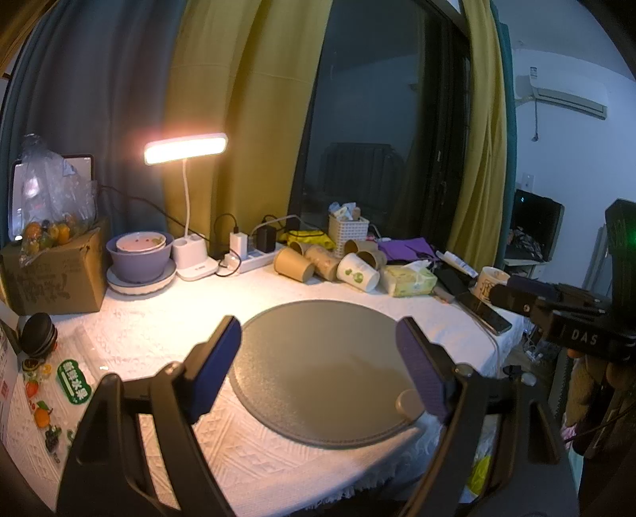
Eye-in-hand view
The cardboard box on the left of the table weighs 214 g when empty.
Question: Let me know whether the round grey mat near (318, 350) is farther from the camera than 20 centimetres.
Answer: Yep.

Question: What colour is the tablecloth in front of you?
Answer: White

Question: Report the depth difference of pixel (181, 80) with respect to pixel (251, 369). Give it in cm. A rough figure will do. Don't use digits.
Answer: Five centimetres.

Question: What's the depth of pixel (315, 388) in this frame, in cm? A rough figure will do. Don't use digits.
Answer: Twenty-nine centimetres.

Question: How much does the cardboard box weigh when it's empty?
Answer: 214 g

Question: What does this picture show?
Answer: It shows a cluttered table by a window, with two dark gripper jaws in the foreground.

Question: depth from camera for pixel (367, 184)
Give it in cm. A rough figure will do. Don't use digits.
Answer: Ninety-seven centimetres.

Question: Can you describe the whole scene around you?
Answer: A cloth-covered table holds a round mat, with paper cups, a lit lamp, a bowl, a cardboard box and other household items around it. Behind it are curtains and a dark window, and an air conditioner is mounted on the wall to the right. Dark gripper jaws reach in from the bottom of the view.

